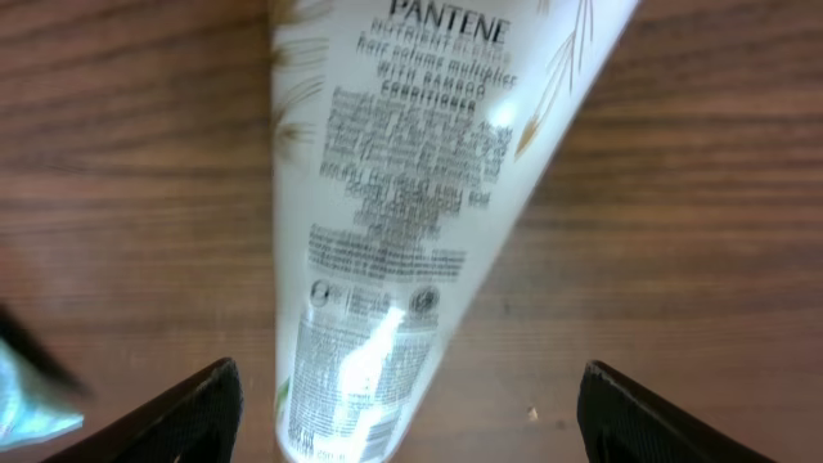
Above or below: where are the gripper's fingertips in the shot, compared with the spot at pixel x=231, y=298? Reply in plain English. In the shot, the gripper's fingertips are below the spot at pixel x=231, y=298.
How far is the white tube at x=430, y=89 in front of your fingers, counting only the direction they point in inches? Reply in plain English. 0.4 inches along the approach axis.
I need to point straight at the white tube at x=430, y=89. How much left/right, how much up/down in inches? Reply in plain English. Just 0.2 inches right and 2.5 inches up.
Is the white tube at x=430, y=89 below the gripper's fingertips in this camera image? No.
